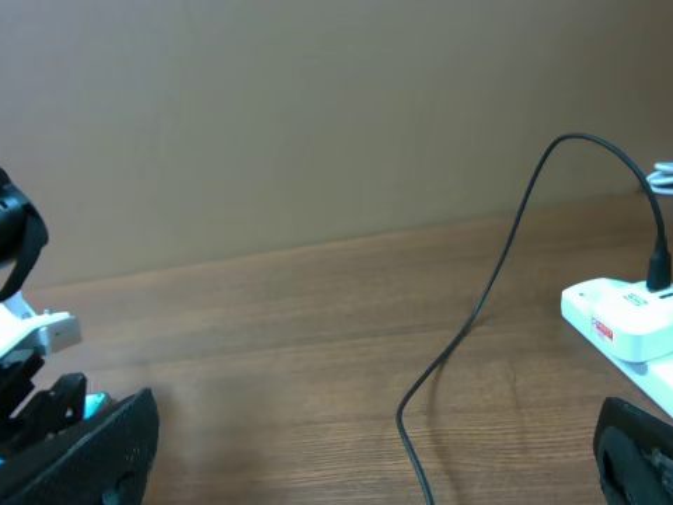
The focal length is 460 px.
Operator: What's the camera's distance to the point at <635, 330>, in millimeters?
Robot: 274 mm
Operator: Need depth of the point at <262, 234> from the camera. Report lengths in millimeters.
Robot: 656 mm
Operator: Is it the point at <460, 349> or the point at <356, 171> that's closer to the camera?
Robot: The point at <460, 349>
Operator: How far apart, point to point, are the point at <460, 349> and the point at <635, 330>, in millimeters?
Robot: 136 mm
Operator: Looking at this photo, is the point at <669, 474> farther from the camera than the point at <523, 98>? True or false?
Robot: False
